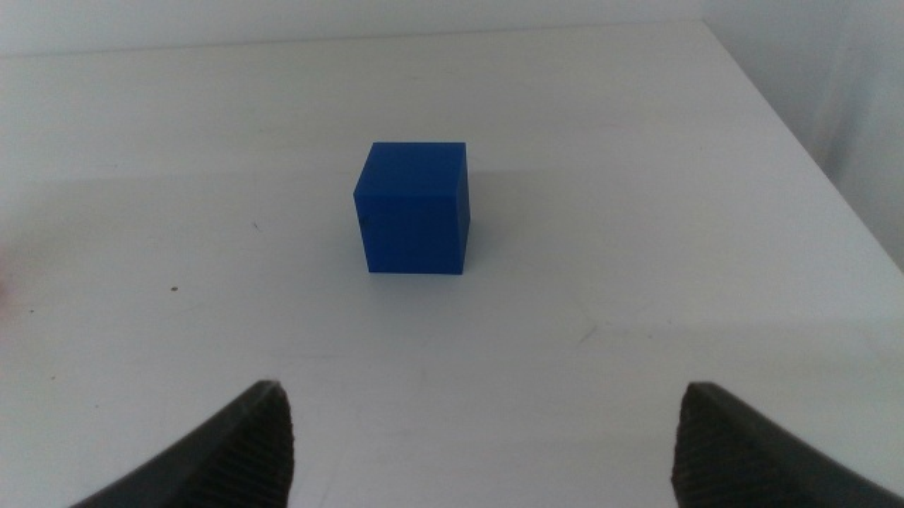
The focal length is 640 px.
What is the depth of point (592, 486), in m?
0.236
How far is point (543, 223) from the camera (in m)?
0.365
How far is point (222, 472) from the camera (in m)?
0.087
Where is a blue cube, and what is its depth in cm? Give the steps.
Location: (411, 208)
Edges: (411, 143), (411, 273)
Size in the image = 273 − 143 = 130 px
Actual size ≈ 6.9 cm
Depth = focal length × actual size ÷ size in the image = 640 × 6.9 ÷ 130 = 34.0 cm
